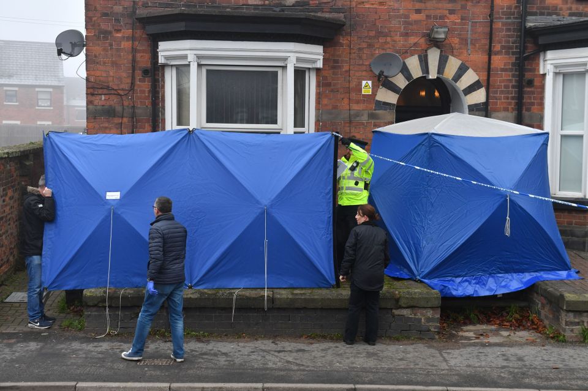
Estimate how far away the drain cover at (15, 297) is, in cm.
937.5
